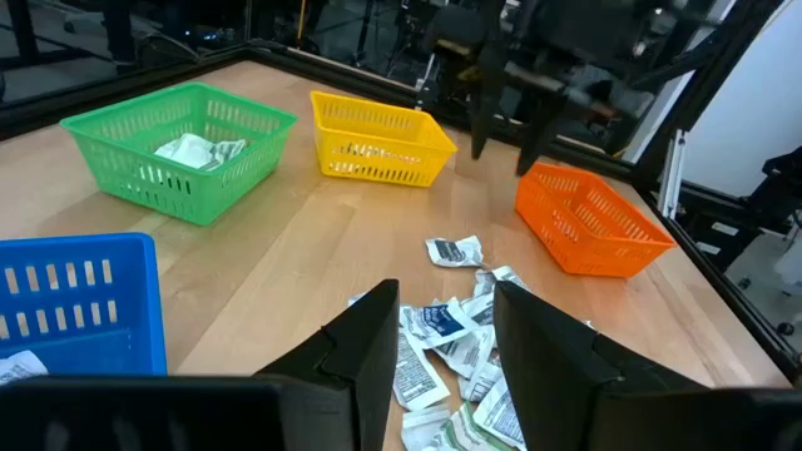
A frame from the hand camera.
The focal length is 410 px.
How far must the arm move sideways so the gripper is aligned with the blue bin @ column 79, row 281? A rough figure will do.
17 centimetres to the left.
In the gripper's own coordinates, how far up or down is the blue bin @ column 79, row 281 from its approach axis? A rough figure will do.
You'd move 4 centimetres down.
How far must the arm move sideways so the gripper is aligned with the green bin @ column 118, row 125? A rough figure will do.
24 centimetres to the left.
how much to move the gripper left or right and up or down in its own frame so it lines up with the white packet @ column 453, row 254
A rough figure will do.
3 centimetres to the right; 9 centimetres down.
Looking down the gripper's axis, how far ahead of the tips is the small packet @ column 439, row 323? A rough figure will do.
15 centimetres.
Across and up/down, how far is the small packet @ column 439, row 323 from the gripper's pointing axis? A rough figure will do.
1 centimetre to the right; 10 centimetres down.
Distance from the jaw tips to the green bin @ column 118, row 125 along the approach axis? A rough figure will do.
23 centimetres.
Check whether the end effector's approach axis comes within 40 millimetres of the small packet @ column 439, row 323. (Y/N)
N.
